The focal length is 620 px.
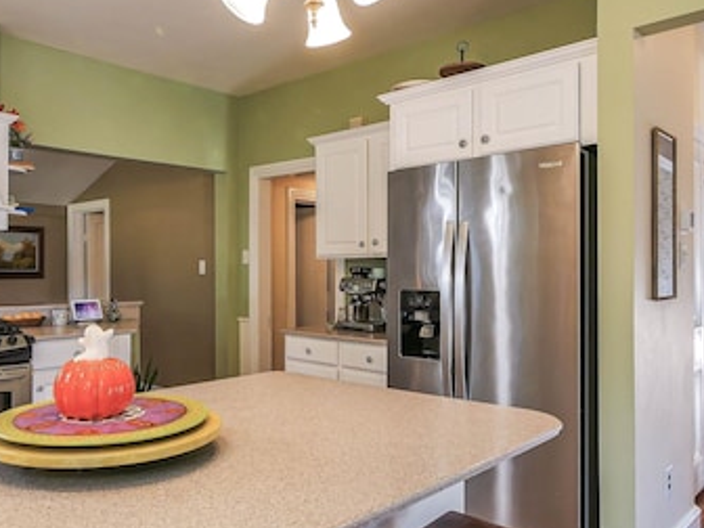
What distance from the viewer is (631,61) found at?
239cm

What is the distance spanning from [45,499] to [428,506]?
39.5 inches

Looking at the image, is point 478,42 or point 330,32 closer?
point 330,32

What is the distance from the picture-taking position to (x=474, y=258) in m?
2.67

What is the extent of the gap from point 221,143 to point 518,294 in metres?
2.95

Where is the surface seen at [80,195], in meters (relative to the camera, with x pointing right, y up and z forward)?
(-3.00, 0.75, 6.50)

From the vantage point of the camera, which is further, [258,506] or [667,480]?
[667,480]

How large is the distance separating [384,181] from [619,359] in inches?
62.8

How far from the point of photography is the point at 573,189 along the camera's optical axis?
244 centimetres

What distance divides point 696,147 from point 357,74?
1983 mm

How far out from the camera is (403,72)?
3.90m

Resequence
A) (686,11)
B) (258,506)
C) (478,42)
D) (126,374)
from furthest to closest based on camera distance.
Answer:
(478,42)
(686,11)
(126,374)
(258,506)

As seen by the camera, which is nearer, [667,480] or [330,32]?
[330,32]

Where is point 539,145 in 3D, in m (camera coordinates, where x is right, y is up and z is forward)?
(0.73, 0.47, 2.62)

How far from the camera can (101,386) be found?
108 cm

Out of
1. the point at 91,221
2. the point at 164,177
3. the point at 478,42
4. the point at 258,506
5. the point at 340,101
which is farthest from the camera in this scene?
the point at 91,221

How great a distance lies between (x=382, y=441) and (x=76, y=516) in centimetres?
61

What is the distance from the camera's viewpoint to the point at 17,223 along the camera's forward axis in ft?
21.2

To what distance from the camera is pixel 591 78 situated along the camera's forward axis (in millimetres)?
2506

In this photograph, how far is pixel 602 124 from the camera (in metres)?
2.45

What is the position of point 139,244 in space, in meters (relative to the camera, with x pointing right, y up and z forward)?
(-2.03, 0.19, 5.66)

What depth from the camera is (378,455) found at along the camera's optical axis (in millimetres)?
1141

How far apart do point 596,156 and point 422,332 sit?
1.01 metres
